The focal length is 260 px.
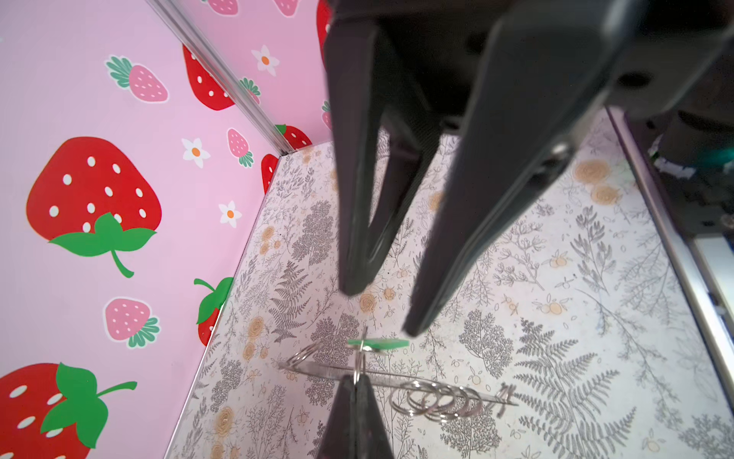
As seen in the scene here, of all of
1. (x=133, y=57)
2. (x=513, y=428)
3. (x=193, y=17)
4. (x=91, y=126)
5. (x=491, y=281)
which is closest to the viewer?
(x=513, y=428)

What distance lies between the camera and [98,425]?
40.9 centimetres

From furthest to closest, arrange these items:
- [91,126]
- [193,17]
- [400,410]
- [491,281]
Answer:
[193,17]
[91,126]
[491,281]
[400,410]

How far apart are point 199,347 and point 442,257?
25.19 inches

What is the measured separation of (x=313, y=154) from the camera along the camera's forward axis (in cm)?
70.4

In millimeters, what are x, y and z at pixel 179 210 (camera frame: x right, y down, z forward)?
(-376, -62, 545)

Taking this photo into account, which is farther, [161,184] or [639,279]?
[161,184]

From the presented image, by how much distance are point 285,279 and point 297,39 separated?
48.2 cm

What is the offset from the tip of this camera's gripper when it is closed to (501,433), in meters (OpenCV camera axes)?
(0.157, 0.141, 0.180)

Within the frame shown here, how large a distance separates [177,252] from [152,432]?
313 mm

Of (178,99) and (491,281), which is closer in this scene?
(491,281)

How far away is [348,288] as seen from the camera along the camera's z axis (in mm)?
96

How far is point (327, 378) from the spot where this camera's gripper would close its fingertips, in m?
0.31

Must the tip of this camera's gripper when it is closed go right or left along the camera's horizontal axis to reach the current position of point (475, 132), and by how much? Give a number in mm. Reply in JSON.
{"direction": "right", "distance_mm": 27}

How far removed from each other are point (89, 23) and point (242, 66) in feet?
0.87

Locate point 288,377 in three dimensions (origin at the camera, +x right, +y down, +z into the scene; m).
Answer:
(-0.110, 0.209, 0.420)

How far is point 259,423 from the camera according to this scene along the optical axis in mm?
406

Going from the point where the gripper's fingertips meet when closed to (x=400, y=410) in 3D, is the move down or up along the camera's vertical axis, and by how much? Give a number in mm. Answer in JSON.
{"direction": "down", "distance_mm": 144}

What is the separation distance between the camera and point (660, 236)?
0.952 ft

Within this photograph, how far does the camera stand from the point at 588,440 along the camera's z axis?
244mm

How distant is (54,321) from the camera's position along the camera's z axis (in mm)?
380

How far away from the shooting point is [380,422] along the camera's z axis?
0.231 ft

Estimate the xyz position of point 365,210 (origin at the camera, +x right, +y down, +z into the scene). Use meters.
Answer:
(0.003, -0.010, 0.089)

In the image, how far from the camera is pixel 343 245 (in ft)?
0.30

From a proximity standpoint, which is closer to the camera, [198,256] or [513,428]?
[513,428]

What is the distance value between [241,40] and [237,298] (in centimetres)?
54.1

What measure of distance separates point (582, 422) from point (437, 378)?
0.14m
